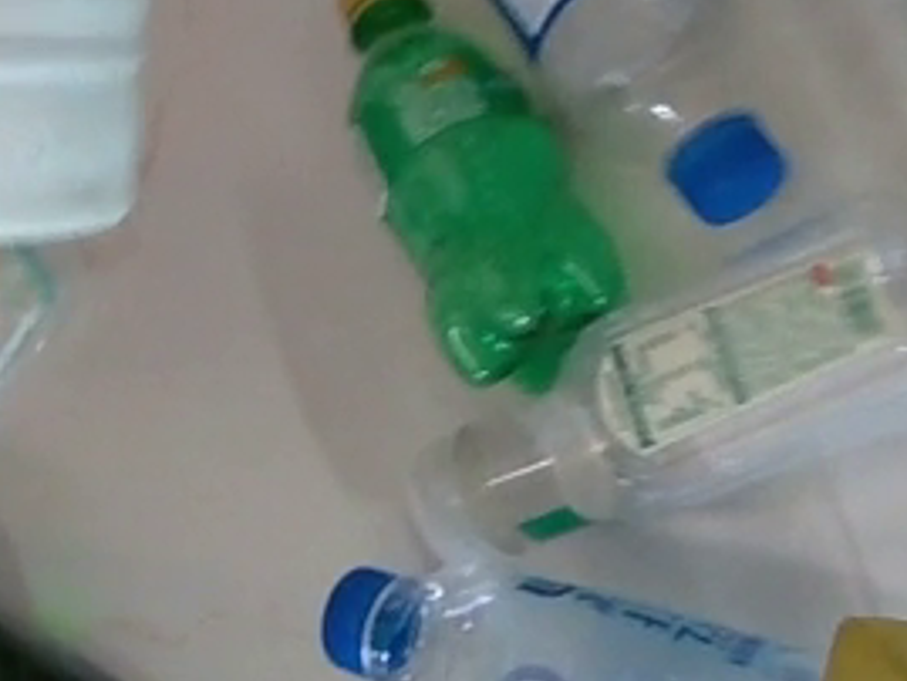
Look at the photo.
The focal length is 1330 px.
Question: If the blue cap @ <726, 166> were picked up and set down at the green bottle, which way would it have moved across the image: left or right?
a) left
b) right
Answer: a) left

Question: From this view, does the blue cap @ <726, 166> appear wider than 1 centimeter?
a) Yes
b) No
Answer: a) Yes

